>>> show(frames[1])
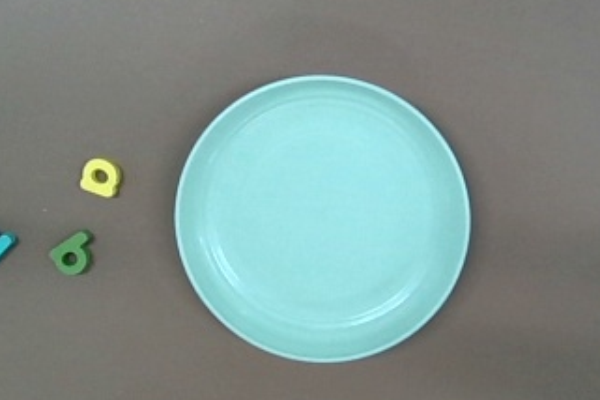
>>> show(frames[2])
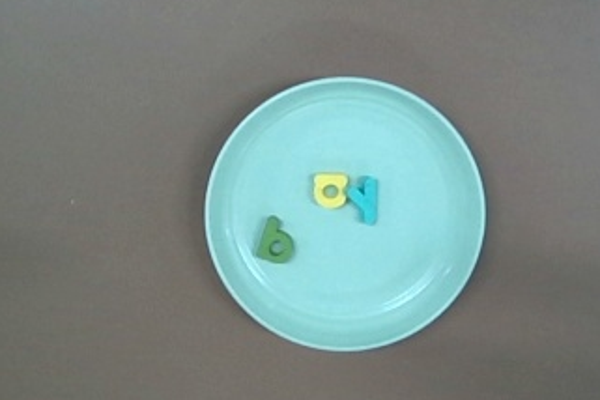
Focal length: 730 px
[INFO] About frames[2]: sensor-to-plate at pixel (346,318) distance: 0.543 metres
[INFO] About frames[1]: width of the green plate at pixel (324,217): 0.199 metres
